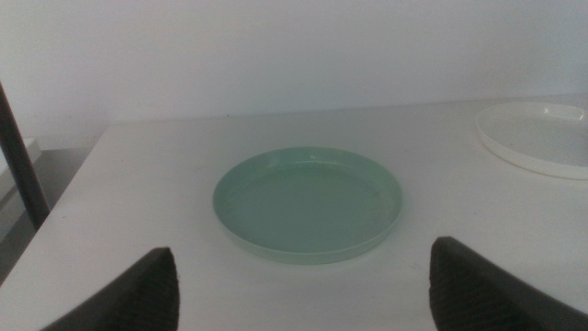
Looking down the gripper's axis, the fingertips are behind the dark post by 274 millimetres.
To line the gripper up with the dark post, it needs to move 262 millimetres to the left.
